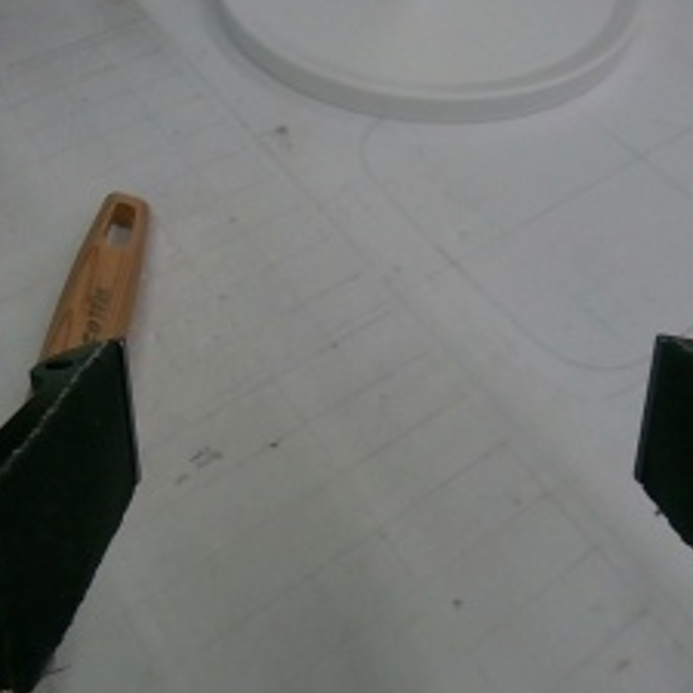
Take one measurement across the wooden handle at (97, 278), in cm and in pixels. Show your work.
Physical size ≈ 2.0 cm
Edge pixels: (72, 270), (133, 290)
Size in the image = sqrt((133 - 72)^2 + (290 - 270)^2) = 64 px
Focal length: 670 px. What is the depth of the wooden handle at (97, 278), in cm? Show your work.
Distance = focal length * physical size / size in the image = 670 * 2.0 / 64 = 20.9 cm
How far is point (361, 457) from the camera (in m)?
0.203
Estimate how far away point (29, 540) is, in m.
0.071
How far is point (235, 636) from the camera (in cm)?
17.6
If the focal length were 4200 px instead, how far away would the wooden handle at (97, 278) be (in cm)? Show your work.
Distance = focal length * physical size / size in the image = 4200 * 2.0 / 64 = 131.2 cm
